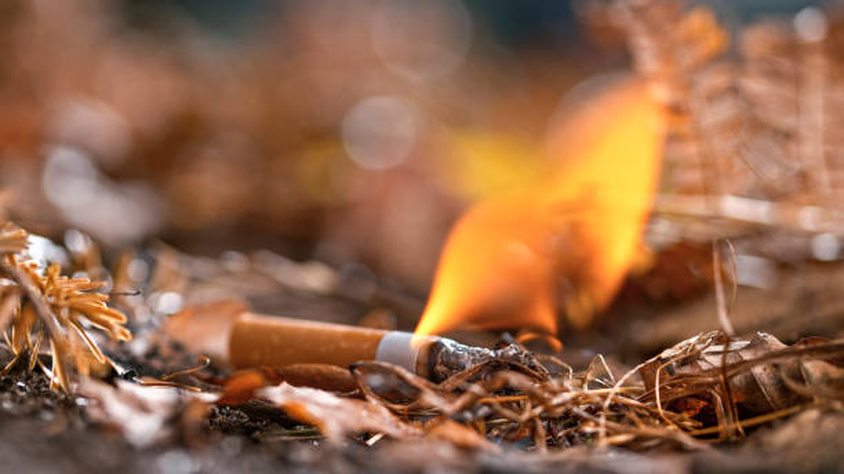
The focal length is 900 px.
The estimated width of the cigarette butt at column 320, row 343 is 0.7 cm.
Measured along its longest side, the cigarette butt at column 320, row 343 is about 3.6 cm.
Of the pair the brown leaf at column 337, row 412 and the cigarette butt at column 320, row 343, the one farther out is the cigarette butt.
